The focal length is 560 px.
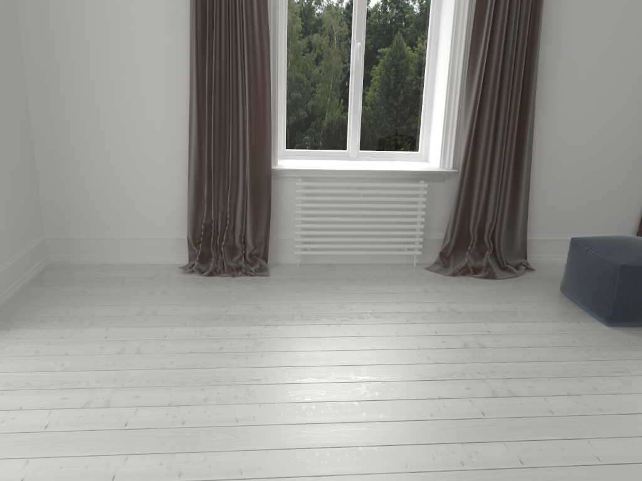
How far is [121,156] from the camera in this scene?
3586 millimetres

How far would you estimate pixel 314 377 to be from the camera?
244cm

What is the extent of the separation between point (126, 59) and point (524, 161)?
264 cm

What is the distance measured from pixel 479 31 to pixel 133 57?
2154 mm

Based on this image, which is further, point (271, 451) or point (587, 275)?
point (587, 275)

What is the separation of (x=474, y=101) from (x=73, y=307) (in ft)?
8.86

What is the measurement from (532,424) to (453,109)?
87.3 inches

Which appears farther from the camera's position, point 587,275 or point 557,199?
point 557,199

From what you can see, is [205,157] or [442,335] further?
[205,157]

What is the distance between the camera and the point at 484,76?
3.57m

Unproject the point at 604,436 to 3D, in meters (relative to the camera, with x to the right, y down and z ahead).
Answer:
(1.07, 0.74, 2.11)

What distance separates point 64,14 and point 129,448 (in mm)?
2630

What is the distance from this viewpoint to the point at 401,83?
13.0 feet

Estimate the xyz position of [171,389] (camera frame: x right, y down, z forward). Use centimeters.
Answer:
(-62, 62, 232)

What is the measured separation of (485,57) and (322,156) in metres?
1.28

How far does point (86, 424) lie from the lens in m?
2.07

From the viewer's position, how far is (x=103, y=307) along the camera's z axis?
308 centimetres

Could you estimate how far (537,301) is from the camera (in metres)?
3.36

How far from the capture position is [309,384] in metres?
2.39

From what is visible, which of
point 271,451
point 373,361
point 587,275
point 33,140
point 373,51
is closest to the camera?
point 271,451

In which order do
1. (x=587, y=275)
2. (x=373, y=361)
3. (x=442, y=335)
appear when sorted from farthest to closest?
(x=587, y=275) → (x=442, y=335) → (x=373, y=361)

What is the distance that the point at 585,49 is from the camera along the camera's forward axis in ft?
12.0

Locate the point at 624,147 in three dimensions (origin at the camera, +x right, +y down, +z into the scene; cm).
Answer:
(212, -65, 389)
